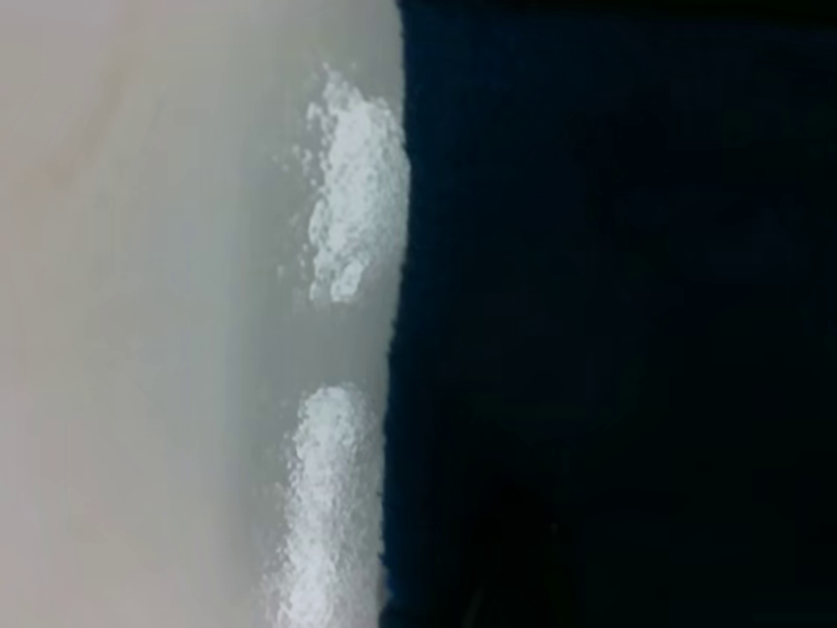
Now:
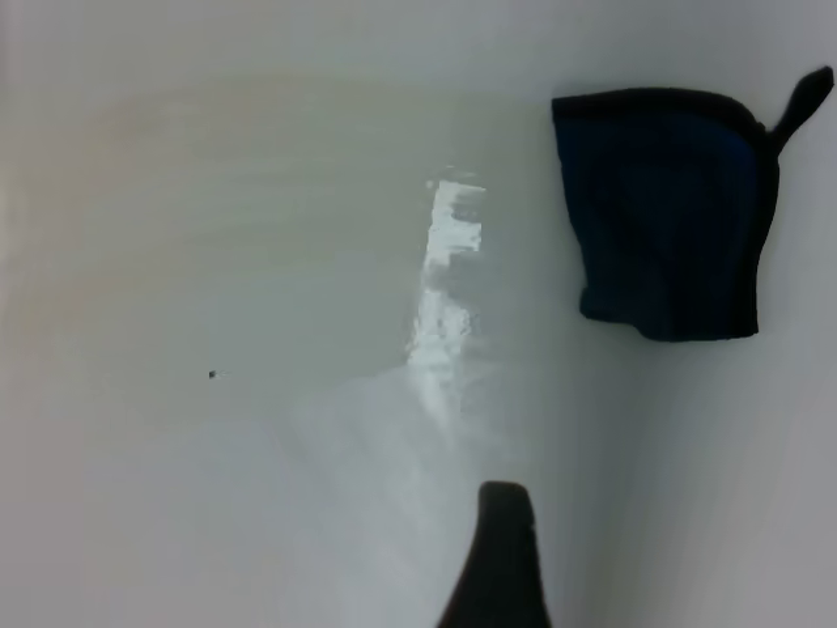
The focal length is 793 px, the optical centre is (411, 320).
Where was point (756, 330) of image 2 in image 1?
out of view
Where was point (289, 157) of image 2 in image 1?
out of view
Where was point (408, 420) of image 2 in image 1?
out of view
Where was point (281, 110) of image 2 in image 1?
out of view
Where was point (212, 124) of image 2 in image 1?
out of view
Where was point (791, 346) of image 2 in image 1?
out of view
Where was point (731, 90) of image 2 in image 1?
out of view
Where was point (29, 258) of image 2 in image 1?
out of view
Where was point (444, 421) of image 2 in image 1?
out of view
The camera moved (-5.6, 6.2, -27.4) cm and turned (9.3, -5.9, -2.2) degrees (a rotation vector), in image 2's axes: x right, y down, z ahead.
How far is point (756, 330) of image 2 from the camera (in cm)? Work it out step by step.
Same point in image 1: out of view, so can't triangulate
Depth ≈ 40.4 cm
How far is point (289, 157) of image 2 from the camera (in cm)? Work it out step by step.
Same point in image 1: out of view, so can't triangulate
Depth ≈ 39.8 cm
